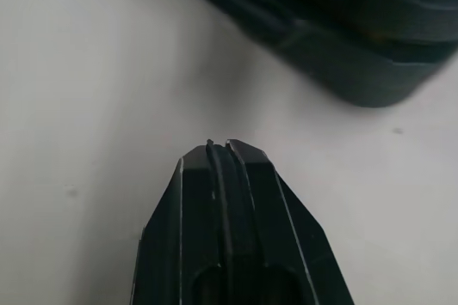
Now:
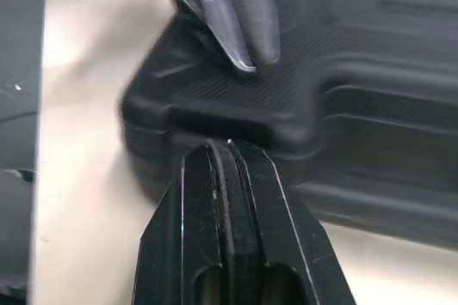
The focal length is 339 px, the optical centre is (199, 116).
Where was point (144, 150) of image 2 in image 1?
moved
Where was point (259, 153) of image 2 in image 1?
on the gripper
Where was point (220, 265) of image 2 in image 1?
on the gripper
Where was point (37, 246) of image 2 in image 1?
out of view
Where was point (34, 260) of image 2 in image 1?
out of view
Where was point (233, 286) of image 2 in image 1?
on the gripper
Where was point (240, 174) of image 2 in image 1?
on the gripper
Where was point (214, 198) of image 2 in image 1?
on the gripper
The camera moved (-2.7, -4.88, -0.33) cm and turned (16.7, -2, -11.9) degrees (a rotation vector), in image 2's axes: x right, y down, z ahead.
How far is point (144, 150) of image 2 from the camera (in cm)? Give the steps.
Same point in image 1: it moved, so can't triangulate
Depth by eye ≈ 12.5 cm
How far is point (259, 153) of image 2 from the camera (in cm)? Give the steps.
Same point in image 1: it moves with the camera, so can't triangulate
Depth by eye ≈ 7.8 cm
